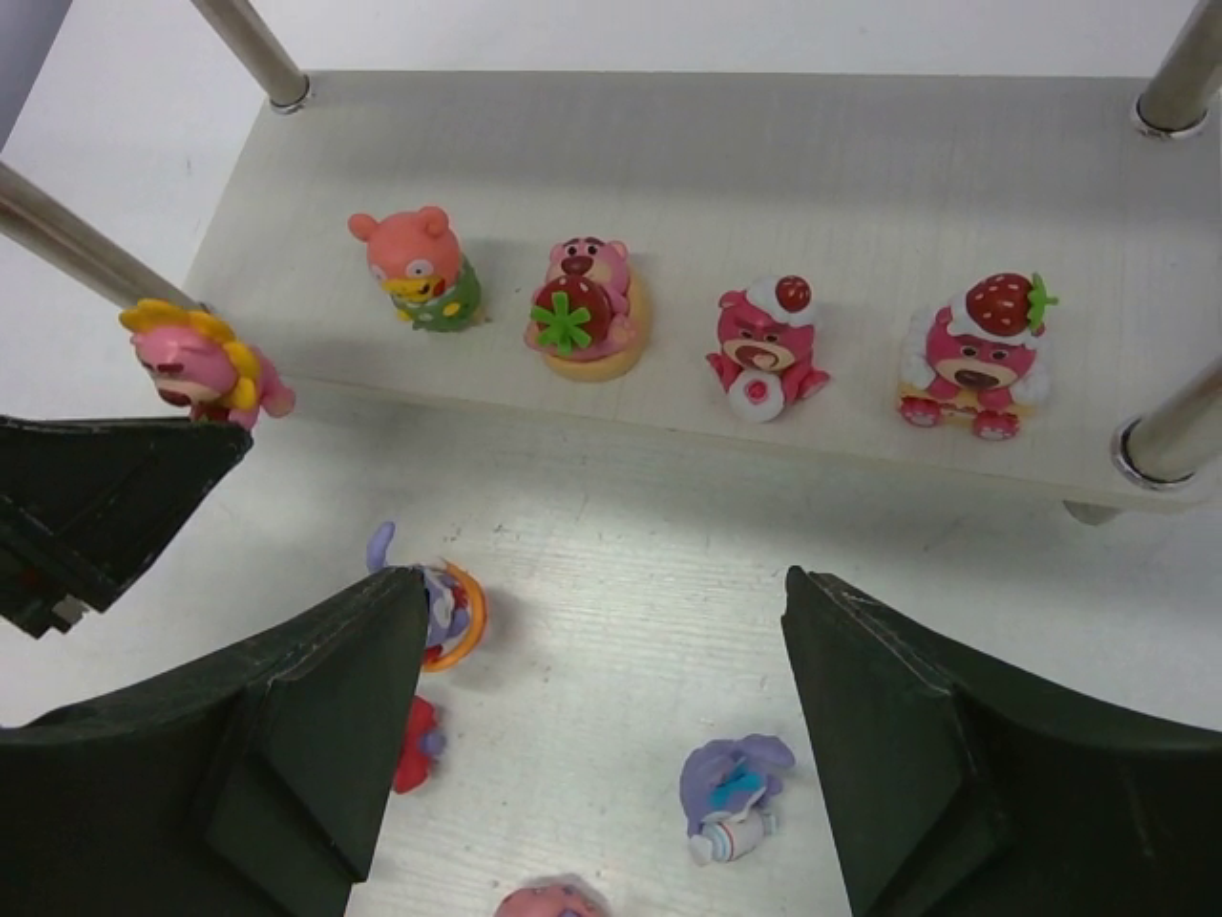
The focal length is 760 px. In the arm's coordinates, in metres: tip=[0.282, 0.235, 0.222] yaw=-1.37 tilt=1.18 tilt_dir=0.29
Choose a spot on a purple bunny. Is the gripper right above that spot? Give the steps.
Purple bunny: pixel (728, 778)
Spot straight below the gripper: (705, 634)
Gap right in the image ≈ 0.012 m
Gap up in the image ≈ -0.060 m
Image right, in the arm's axes = (cos(yaw), sin(yaw)) = (cos(-1.37), sin(-1.37)) = (0.199, -0.980)
Image up, in the arm's axes = (-sin(yaw), cos(yaw)) = (0.980, 0.199)
Move = gap right * image right + gap up * image up = 0.012 * (0.199, -0.980) + (-0.060) * (0.980, 0.199) = (-0.056, -0.024) m
New position = tip + move = (0.282, 0.235) + (-0.056, -0.024) = (0.226, 0.211) m
Distance to move = sqrt((-0.056)^2 + (-0.024)^2) = 0.061 m
Lined up (within 0.02 m)? 0.061 >= 0.02, so no
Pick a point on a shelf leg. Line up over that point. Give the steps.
Shelf leg: pixel (35, 220)
Spot straight below the gripper: (705, 634)
Gap right in the image ≈ -0.262 m
Gap up in the image ≈ 0.165 m
Image right, in the arm's axes = (cos(yaw), sin(yaw)) = (cos(-1.37), sin(-1.37)) = (0.199, -0.980)
Image up, in the arm's axes = (-sin(yaw), cos(yaw)) = (0.980, 0.199)
Move = gap right * image right + gap up * image up = -0.262 * (0.199, -0.980) + 0.165 * (0.980, 0.199) = (0.110, 0.290) m
New position = tip + move = (0.282, 0.235) + (0.110, 0.290) = (0.392, 0.525) m
Distance to move = sqrt(0.110^2 + 0.290^2) = 0.310 m
Lined up already (within 0.02 m)? 0.310 >= 0.02, so no
